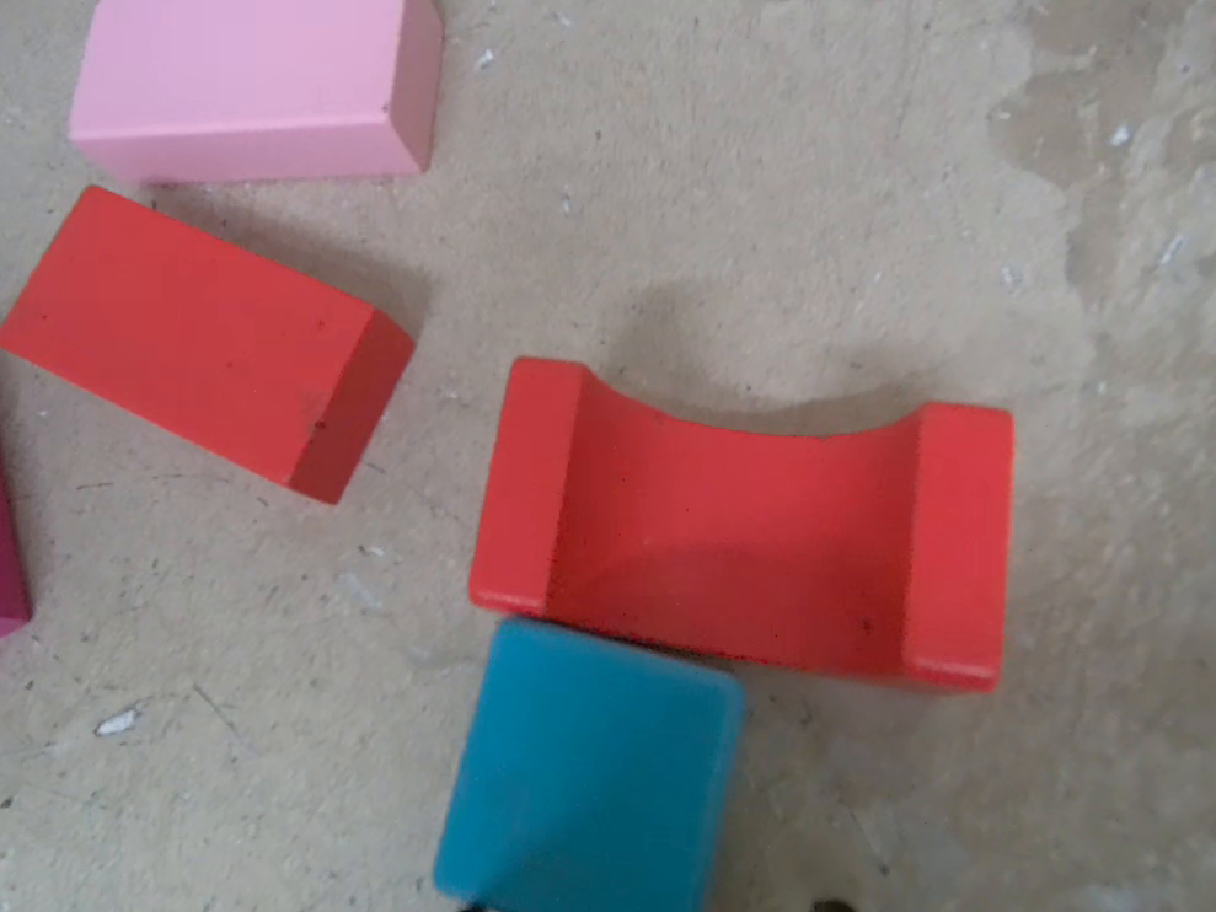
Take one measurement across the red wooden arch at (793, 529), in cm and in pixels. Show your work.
True span ≈ 6.0 cm
Endpoints: (484, 496), (1009, 553)
Span in pixels = √((1009 - 484)² + (553 - 496)²) = 528 px
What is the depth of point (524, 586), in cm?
9.8
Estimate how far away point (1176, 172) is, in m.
0.13
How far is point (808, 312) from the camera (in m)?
0.13
